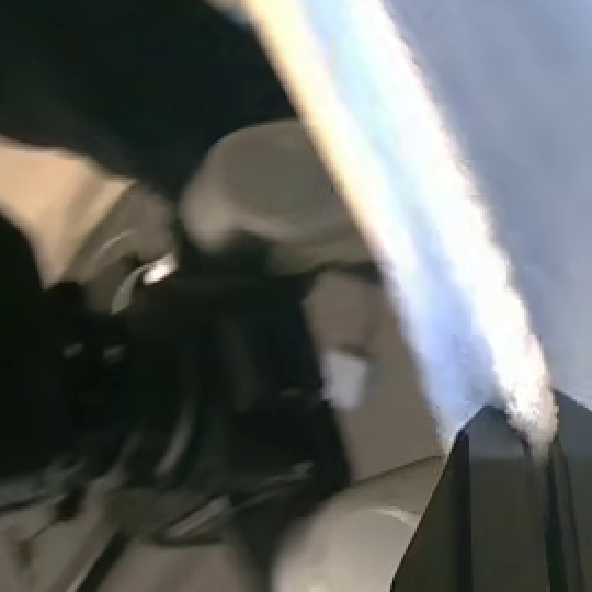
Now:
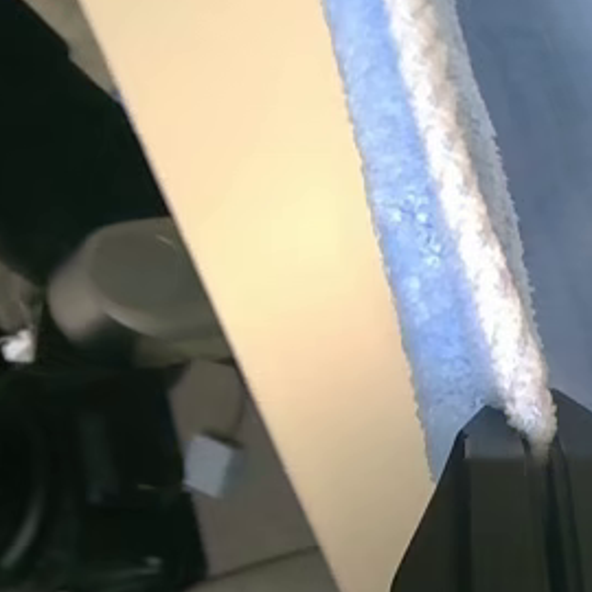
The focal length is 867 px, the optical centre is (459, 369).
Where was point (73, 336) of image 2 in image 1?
[208, 247]
